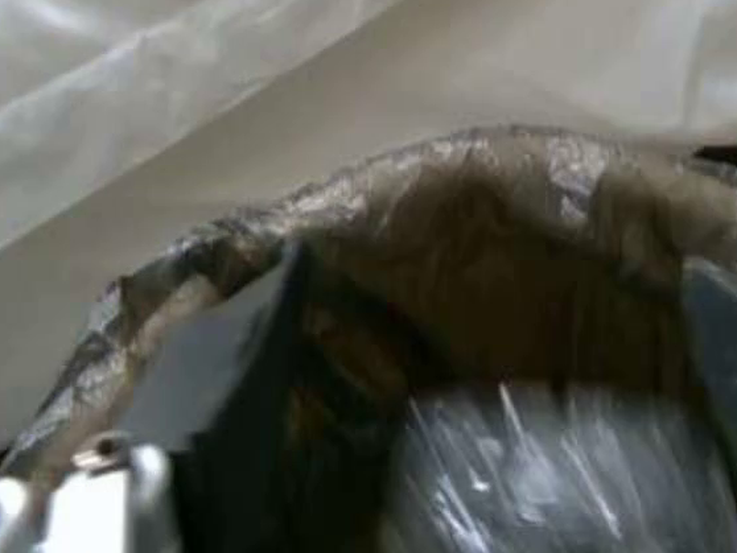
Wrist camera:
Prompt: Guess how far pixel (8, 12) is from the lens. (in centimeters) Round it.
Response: Approximately 28 cm

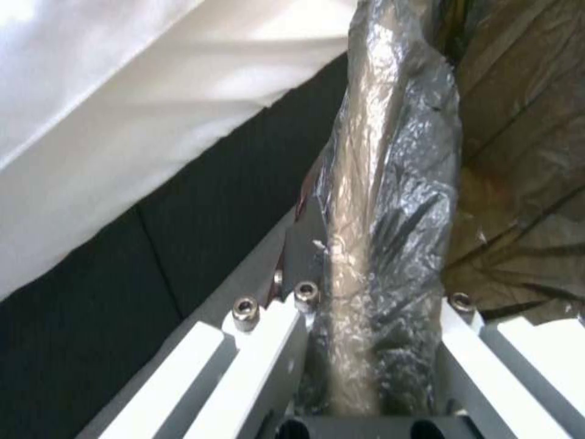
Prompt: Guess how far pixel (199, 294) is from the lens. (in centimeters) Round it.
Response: Approximately 28 cm

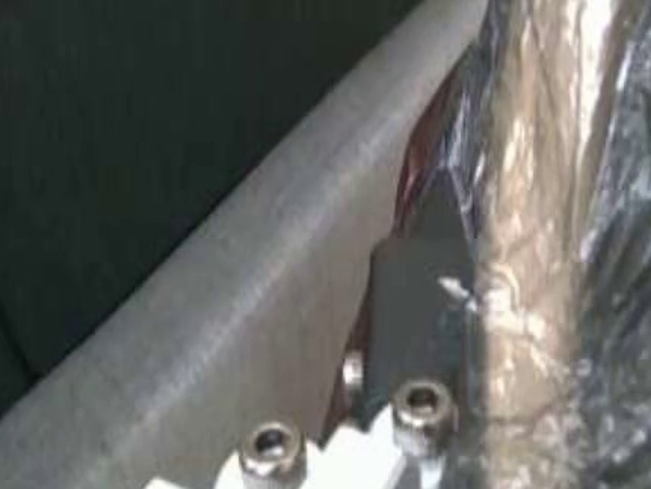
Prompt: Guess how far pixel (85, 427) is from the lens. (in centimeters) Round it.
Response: Approximately 27 cm

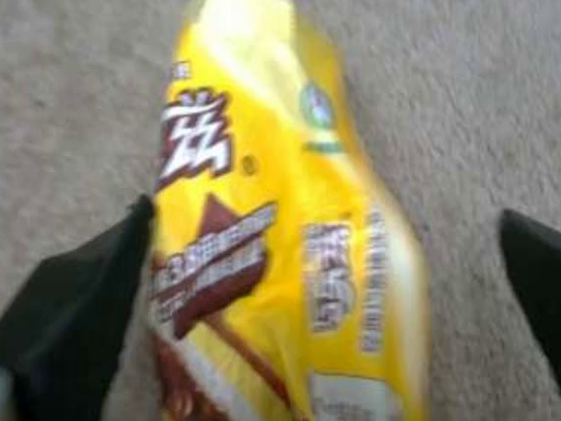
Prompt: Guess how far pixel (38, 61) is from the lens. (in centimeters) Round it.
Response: Approximately 17 cm

